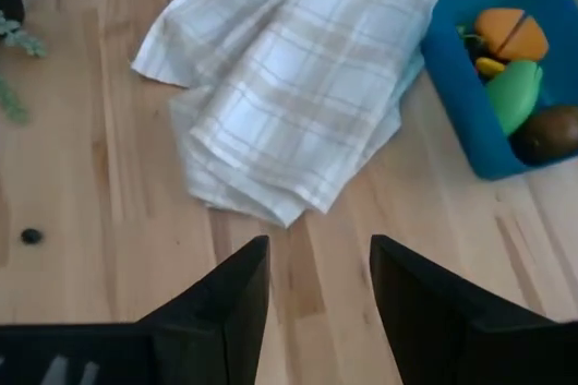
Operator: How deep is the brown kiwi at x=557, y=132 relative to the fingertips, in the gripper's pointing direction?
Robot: 21.8 centimetres
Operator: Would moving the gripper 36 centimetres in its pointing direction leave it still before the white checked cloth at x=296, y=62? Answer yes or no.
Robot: no
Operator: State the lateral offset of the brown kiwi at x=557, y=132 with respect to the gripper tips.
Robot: right 22.8 centimetres
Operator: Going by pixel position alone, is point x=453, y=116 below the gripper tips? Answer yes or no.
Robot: no
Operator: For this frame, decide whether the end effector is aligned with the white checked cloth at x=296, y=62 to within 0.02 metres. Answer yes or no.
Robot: no
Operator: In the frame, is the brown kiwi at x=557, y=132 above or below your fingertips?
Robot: above
